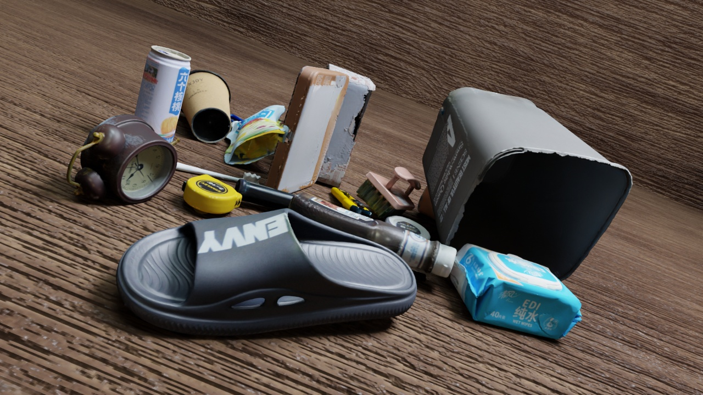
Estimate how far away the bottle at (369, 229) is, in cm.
58.4
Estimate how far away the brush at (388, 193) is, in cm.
73.1
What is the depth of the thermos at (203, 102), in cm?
83.0
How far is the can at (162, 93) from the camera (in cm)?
65.6
